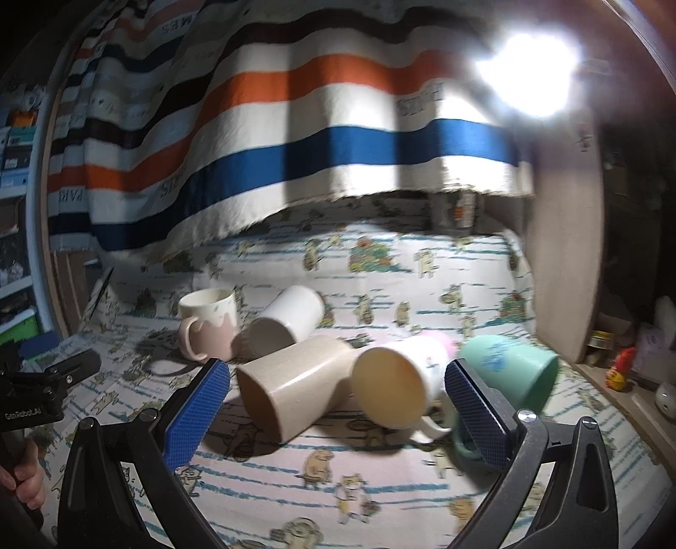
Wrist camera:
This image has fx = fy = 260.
**Question:** Estimate how far from the lens the spot at pixel <418, 439> is. (in inches) No need to be exact.
**Answer:** 8 in.

**Question:** camera to the spot at pixel <214, 431> distance pls
(in inches) No need to be exact.
**Answer:** 8 in.

**Question:** How far does the spot at pixel <230, 409> sit from the spot at pixel <240, 105>? (in inches) No need to be exact.
**Answer:** 16 in.

**Question:** So how far away from us is the spot at pixel <155, 288> in this picture? (in inches) No need to be exact.
**Answer:** 18 in.

**Question:** How much more distant than the spot at pixel <240, 105> is the spot at pixel <448, 214>? (in inches) No need to be exact.
**Answer:** 4 in.

**Question:** Let me know the depth of the spot at pixel <205, 313>. (in inches) No need to be exact.
**Answer:** 12 in.

**Question:** Are the camera and the spot at pixel <230, 409> more than 20 in apart? Return a boolean.
**Answer:** False

